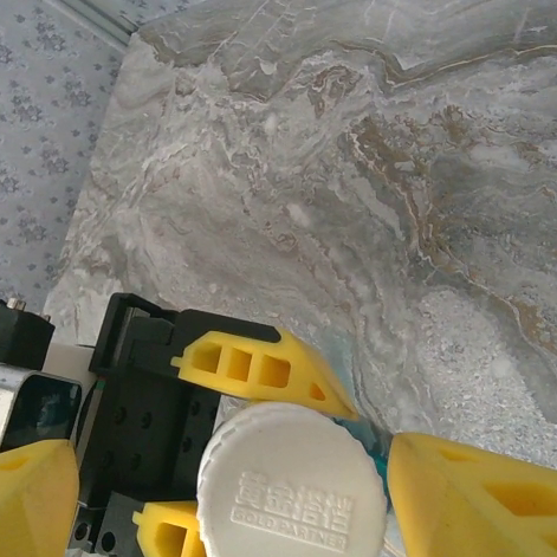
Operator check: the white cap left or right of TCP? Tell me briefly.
To center on the white cap, the arm must translate right.
